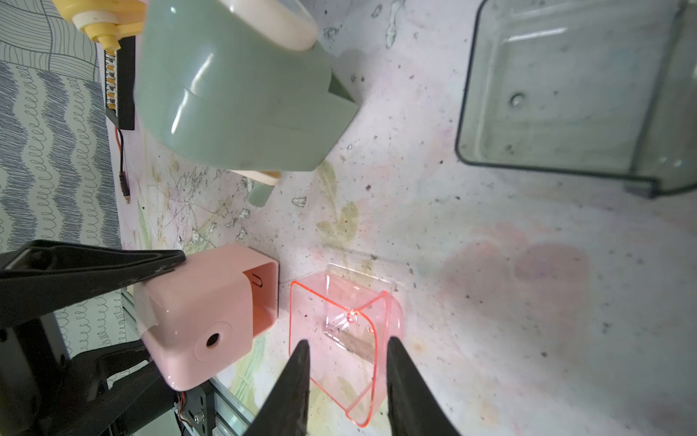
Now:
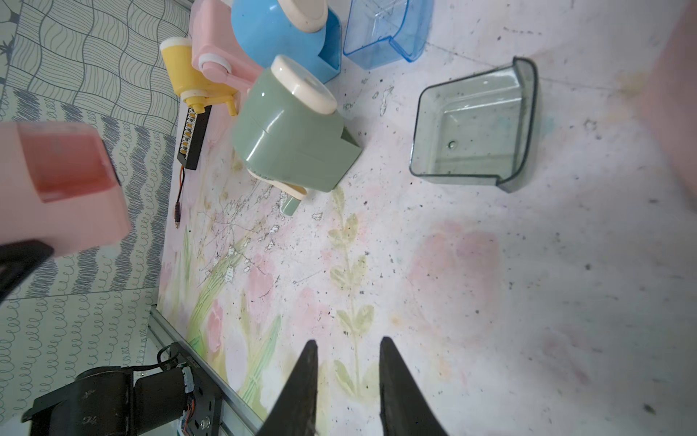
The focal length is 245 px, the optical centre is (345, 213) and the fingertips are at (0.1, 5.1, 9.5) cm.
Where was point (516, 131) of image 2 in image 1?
[653, 75]
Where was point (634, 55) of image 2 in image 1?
out of view
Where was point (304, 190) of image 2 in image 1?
[276, 173]
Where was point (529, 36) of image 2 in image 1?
out of view
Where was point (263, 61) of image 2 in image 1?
out of view
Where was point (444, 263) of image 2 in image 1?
[494, 284]
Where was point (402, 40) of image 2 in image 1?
out of view
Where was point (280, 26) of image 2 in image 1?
out of view
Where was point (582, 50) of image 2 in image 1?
out of view
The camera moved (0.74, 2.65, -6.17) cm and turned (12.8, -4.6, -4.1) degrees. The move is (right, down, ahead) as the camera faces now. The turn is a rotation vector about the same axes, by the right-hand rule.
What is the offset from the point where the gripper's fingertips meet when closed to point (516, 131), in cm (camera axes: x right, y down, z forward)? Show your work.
In image 1: (653, 75)
Lens distortion: small
Without the rotation = (653, 75) rotated by (-12.8, 4.6, 4.1) degrees = (685, 152)
Shift in x = 685 - 516 = 169 px
Pixels from centre = 685 - 345 = 340 px
Depth = (focal length * move right - pixels from centre * move ahead) / shift = (245 * 0.74 - 340 * (-6.17)) / 169 = (181.3 - (-2097.8)) / 169 = 2279.1 / 169 = 13.5 cm
Right of the camera ~ 9.5 cm
Down from the camera ~ -4.2 cm
From the fingertips = (right, down, depth) - fingertips = (9.5, -4.2, 13.5) - (0.1, 5.1, 9.5) = (9.4, -9.3, 4.0) cm
If I closed now, would that point be between the fingertips? no
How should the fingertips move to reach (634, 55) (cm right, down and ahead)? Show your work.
In image 1: out of view, so can't triangulate
Estimated depth ~ 10.8 cm
Right of the camera ~ 12.9 cm
Down from the camera ~ -6.5 cm
From the fingertips = (right, down, depth) - fingertips = (12.9, -6.5, 10.8) - (0.1, 5.1, 9.5) = (12.8, -11.6, 1.3) cm
If I closed now, would that point be between the fingertips? no
